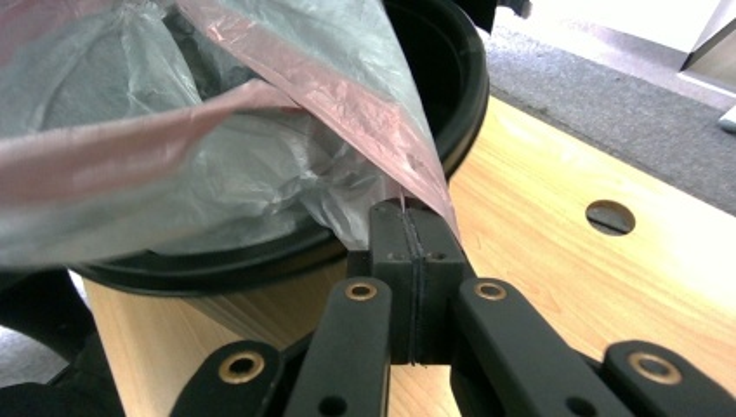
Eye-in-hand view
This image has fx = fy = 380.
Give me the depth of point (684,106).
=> ~132.8 centimeters.
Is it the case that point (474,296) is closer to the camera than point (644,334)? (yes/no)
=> Yes.
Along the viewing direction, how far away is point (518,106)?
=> ~145.3 centimeters.
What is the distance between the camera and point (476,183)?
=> ~47.6 centimeters.
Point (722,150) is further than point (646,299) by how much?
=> ~83.3 centimeters.
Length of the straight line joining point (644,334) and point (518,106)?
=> ~126.6 centimeters.
